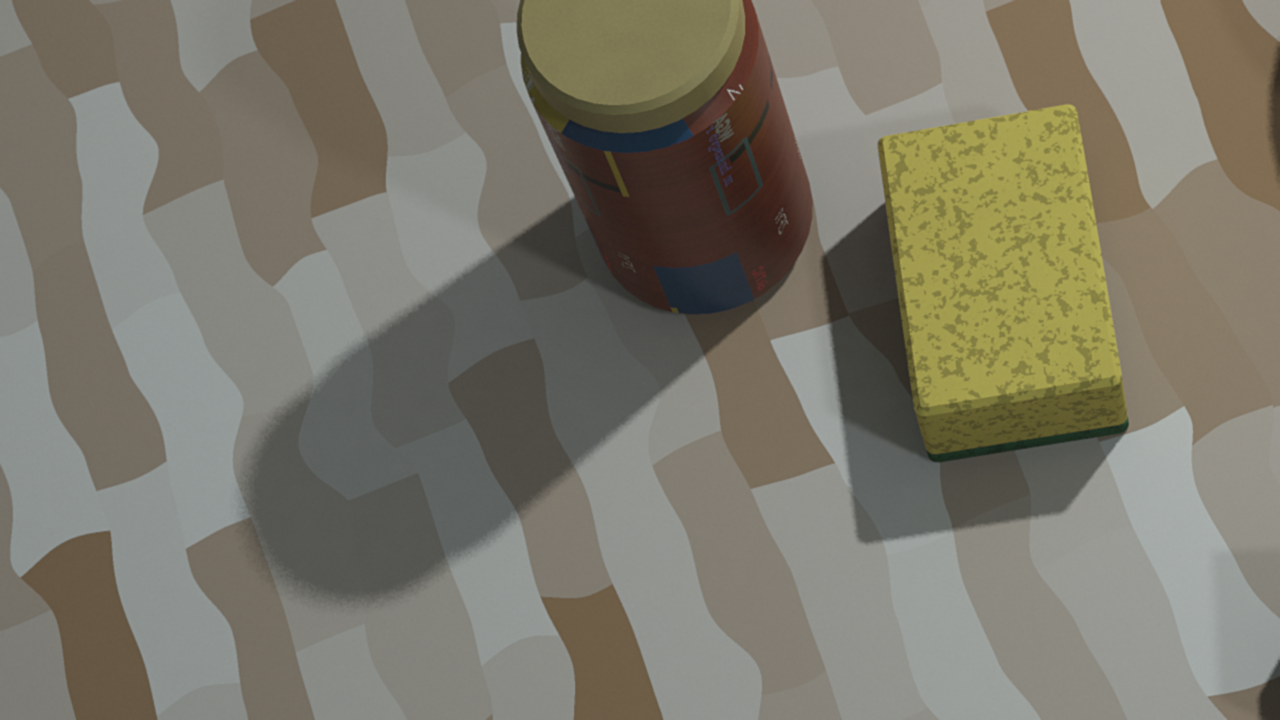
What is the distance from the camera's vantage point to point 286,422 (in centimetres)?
108.7

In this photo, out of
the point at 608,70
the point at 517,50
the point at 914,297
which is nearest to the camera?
the point at 608,70

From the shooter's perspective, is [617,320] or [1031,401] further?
[617,320]

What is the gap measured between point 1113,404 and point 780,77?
0.169 metres

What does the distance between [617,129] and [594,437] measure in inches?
5.35

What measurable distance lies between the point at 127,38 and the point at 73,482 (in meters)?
0.162

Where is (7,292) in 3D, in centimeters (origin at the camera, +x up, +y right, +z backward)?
(2.2, -20.8, -112.5)

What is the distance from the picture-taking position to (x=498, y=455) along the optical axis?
1.068 m

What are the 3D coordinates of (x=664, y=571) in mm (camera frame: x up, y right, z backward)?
(-65, 7, -1042)

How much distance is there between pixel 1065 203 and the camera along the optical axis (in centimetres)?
102.3

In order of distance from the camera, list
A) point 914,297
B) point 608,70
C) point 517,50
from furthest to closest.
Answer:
point 517,50 → point 914,297 → point 608,70

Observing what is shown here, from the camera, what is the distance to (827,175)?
1.086 meters

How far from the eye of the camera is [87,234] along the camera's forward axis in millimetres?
1128

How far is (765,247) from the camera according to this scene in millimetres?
1045

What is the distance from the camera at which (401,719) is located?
3.407 ft

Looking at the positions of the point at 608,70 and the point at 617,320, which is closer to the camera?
the point at 608,70

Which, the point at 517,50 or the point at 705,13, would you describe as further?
the point at 517,50

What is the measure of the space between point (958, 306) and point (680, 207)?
8.9 centimetres

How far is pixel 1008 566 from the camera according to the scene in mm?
1022

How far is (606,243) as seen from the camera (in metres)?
1.045

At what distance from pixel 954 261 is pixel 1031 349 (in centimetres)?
3.8

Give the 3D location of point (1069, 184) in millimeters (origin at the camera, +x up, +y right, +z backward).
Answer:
(53, 129, -1025)

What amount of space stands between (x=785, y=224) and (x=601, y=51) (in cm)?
11.2
